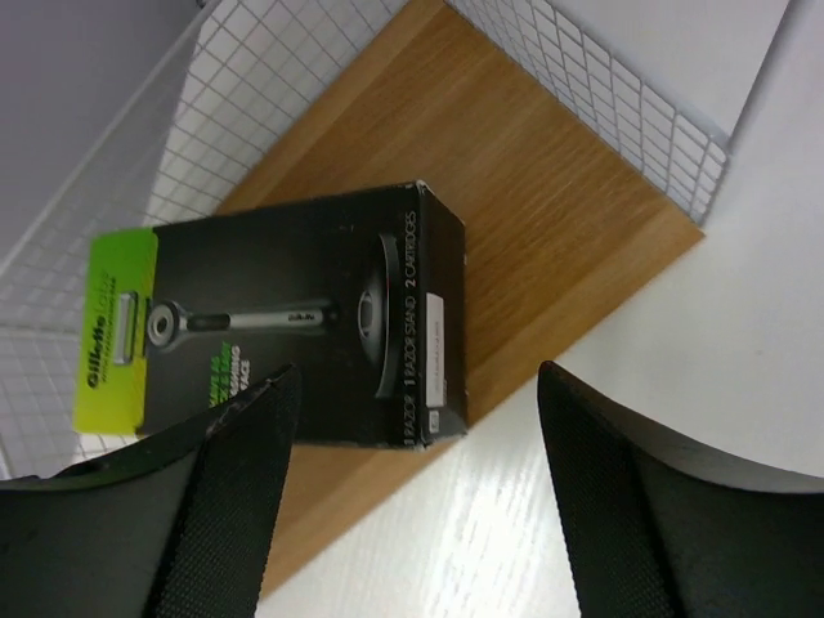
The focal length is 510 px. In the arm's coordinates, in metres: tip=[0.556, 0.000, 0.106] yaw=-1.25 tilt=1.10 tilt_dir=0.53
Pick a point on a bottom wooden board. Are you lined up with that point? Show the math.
Bottom wooden board: pixel (568, 231)
Where the gripper would land if it went straight down: (484, 384)
Gap right in the image ≈ 0.040 m
Gap up in the image ≈ 0.064 m
Image right, in the arm's axes = (cos(yaw), sin(yaw)) = (cos(-1.25), sin(-1.25)) = (0.315, -0.949)
Image up, in the arm's axes = (-sin(yaw), cos(yaw)) = (0.949, 0.315)
Move = gap right × image right + gap up × image up = 0.040 × (0.315, -0.949) + 0.064 × (0.949, 0.315) = (0.073, -0.018) m
Goal = tip + move = (0.556, 0.000) + (0.073, -0.018) = (0.629, -0.018) m
Distance to move = √(0.073² + (-0.018)²) = 0.075 m
Lined up (within 0.02 m)? 0.075 ≥ 0.02, so no
